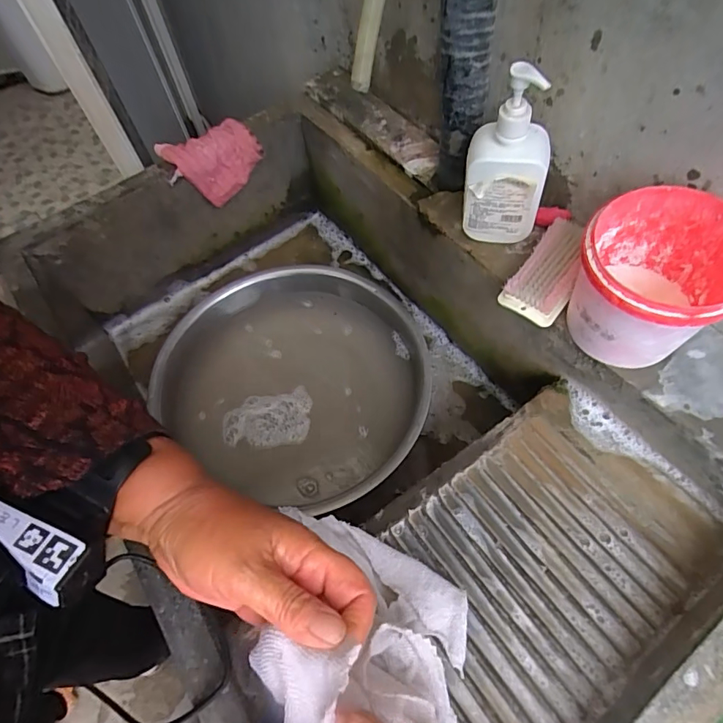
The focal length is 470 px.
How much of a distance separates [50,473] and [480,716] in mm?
365

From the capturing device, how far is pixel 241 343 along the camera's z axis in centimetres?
69.9

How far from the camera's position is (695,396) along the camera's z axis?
0.454 metres

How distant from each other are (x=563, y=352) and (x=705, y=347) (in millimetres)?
132

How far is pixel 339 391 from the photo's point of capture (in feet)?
2.143

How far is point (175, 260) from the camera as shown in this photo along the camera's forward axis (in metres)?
0.804

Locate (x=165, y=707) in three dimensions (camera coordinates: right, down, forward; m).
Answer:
(-0.395, 0.700, 0.945)

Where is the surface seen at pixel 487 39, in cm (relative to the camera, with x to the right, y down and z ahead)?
(12.7, -32.6, 47.4)

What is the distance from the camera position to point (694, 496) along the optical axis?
47.2 cm

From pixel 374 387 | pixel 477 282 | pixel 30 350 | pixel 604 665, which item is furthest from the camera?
pixel 374 387

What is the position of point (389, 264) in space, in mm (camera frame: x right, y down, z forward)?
(48, -167, 804)

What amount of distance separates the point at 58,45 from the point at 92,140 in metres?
1.295

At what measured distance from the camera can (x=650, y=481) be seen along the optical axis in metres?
0.486

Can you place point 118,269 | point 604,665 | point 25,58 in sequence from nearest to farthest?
point 604,665
point 118,269
point 25,58

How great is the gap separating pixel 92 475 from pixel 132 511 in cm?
3.0

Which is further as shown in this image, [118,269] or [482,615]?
[118,269]

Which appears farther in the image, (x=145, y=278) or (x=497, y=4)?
(x=145, y=278)

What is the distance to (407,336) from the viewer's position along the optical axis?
67.3 centimetres

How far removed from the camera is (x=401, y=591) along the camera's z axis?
1.313ft

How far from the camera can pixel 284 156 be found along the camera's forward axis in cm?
78.0

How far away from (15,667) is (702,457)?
0.565 m

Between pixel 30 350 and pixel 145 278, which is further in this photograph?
pixel 145 278

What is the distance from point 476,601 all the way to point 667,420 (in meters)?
0.251
